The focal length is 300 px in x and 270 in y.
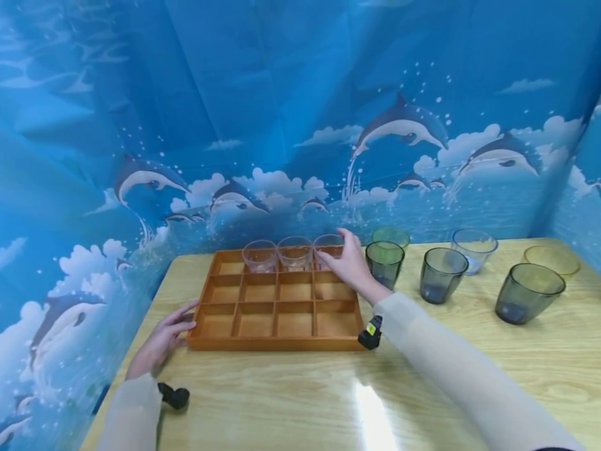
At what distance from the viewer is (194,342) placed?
22.70 inches

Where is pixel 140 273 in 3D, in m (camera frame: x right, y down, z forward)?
(-0.398, 0.133, 0.707)

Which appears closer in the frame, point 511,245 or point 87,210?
point 87,210

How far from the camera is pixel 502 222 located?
0.764m

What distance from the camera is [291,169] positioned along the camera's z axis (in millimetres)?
649

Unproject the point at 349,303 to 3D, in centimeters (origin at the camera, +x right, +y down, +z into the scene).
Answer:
(10.1, 17.9, 62.9)

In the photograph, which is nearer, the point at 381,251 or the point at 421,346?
the point at 421,346

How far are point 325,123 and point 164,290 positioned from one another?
1.911ft

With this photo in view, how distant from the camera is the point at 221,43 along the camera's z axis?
516 millimetres

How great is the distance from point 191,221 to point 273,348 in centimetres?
41.1

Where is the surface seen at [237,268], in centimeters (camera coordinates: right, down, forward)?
(-17.1, 12.8, 79.2)

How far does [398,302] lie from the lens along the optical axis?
1.511 ft

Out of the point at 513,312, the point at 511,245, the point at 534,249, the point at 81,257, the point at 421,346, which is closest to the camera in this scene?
the point at 421,346

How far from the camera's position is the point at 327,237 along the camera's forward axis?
2.503 ft

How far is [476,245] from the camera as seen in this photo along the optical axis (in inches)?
27.81

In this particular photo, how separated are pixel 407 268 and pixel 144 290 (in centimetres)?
64.4

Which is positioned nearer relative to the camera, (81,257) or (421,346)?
(421,346)

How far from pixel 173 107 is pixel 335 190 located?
395 mm

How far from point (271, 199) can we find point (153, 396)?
1.549 ft

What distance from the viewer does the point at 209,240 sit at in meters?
0.787

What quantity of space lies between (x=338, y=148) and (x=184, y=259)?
1.722ft

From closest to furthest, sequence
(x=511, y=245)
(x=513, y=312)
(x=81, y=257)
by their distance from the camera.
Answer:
(x=81, y=257), (x=513, y=312), (x=511, y=245)

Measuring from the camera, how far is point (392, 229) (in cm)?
73.4
